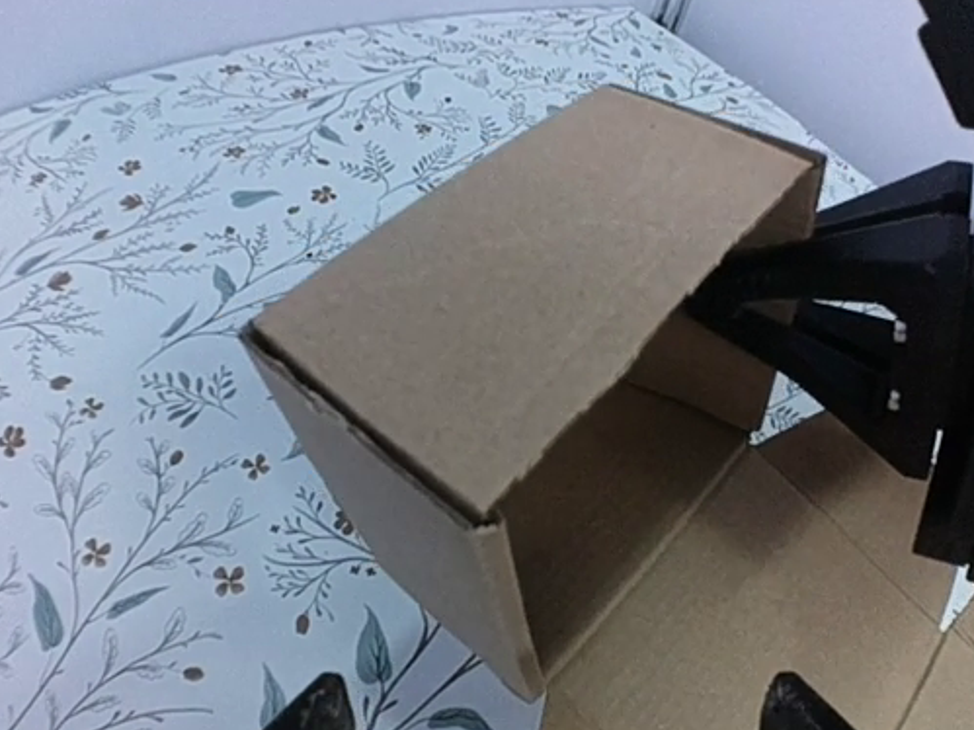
Query: jaws left of the floral cloth @ (153, 567)? (yes/no)
Result: No.
Query: Taking the floral cloth @ (153, 567) as the reference point, is the plain brown cardboard box @ (494, 381) to the right or to the left in the picture?
Result: Right.
Query: If the gripper travels 6 cm the way it's pointing, do its fingertips stop short of the point level with the plain brown cardboard box @ (494, 381)? (yes/no)
Result: No.
Query: Destination is the plain brown cardboard box @ (494, 381). Moving the floral cloth @ (153, 567) there: closer to the camera or farther from the camera?
Result: Closer.
Query: On screen, must the plain brown cardboard box @ (494, 381) move down or up to reach the floral cloth @ (153, 567)?
Result: Down.
